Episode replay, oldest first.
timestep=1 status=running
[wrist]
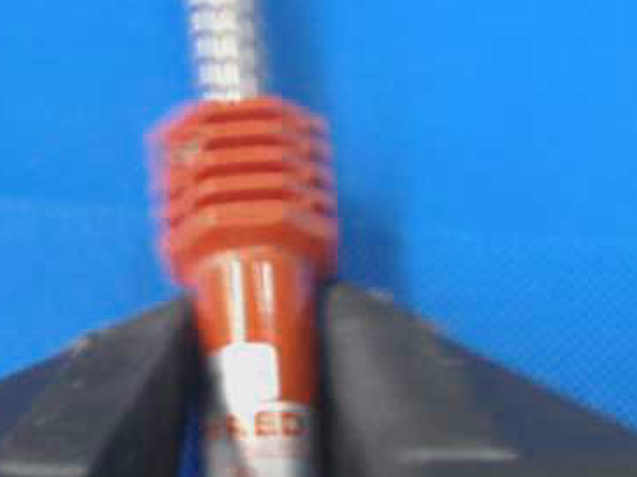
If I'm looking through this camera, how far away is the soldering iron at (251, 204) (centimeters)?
14.7 centimeters, roughly.
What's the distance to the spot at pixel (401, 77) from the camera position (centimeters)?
Maybe 15.7 centimeters.
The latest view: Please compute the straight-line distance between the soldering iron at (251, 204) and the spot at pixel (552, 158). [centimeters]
About 3.9 centimeters apart.
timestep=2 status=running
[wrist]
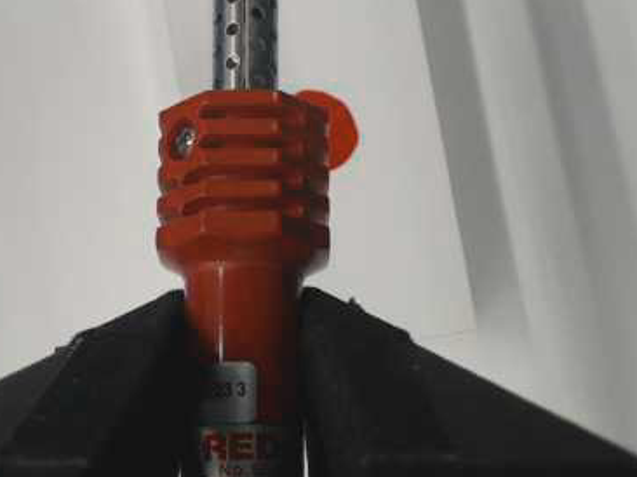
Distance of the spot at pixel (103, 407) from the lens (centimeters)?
The spot at pixel (103, 407) sits about 9.6 centimeters away.
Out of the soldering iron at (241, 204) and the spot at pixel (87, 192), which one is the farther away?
The spot at pixel (87, 192) sits farther back.
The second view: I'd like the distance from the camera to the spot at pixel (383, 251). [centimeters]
Roughly 24.8 centimeters from the viewpoint.
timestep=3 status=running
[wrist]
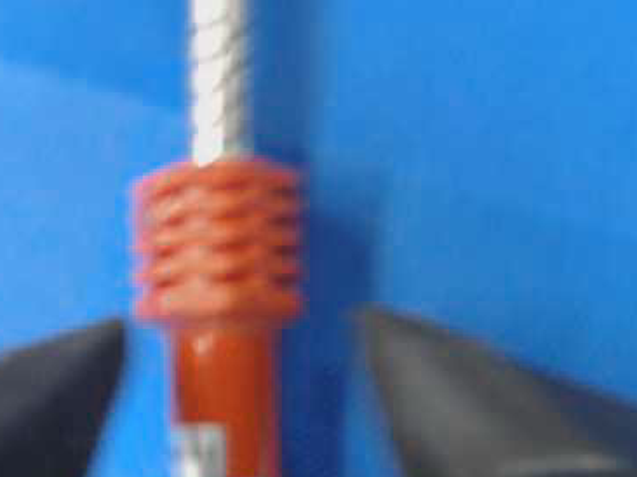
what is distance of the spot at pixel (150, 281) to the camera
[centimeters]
16.3 centimeters or so.
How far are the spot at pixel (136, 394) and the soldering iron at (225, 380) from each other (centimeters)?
Roughly 2.5 centimeters in a straight line.
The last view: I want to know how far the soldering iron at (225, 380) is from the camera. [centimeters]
15.8 centimeters or so.
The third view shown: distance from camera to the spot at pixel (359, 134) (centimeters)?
Roughly 17.7 centimeters from the viewpoint.
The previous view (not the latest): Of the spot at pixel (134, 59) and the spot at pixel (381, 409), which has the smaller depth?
Looks like the spot at pixel (381, 409).
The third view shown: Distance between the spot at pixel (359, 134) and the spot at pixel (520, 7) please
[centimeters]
Close to 3.2 centimeters.
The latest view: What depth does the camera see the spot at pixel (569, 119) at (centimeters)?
17.5 centimeters or so.
